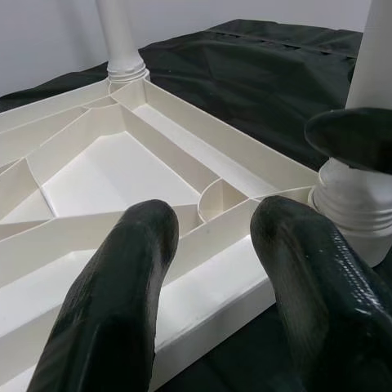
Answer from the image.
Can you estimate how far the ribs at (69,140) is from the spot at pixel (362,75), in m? roughly 0.242 m
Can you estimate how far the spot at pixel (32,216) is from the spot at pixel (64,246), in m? roughly 0.057 m
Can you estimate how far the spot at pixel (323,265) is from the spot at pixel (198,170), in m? roughly 0.179 m
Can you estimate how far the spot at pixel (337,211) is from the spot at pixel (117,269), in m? roughly 0.142 m
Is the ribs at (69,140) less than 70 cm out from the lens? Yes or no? yes
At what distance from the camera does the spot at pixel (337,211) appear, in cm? roughly 17.4 cm
